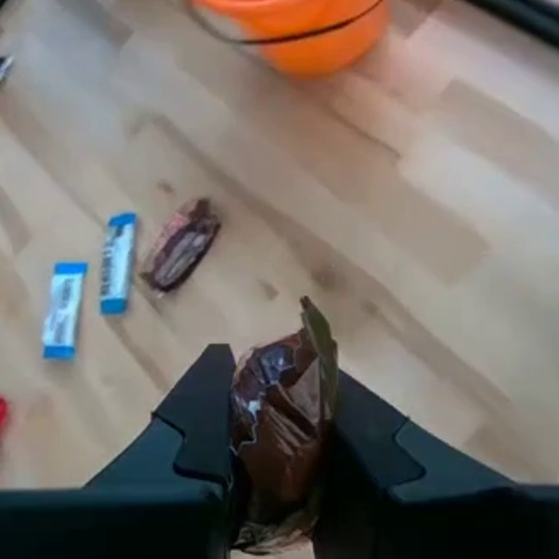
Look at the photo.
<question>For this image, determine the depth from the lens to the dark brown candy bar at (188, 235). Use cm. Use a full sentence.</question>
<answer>The camera is separated from the dark brown candy bar at (188, 235) by 47.6 centimetres.</answer>
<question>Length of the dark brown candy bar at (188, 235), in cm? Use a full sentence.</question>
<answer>The maximum extent of the dark brown candy bar at (188, 235) is roughly 8.6 centimetres.</answer>
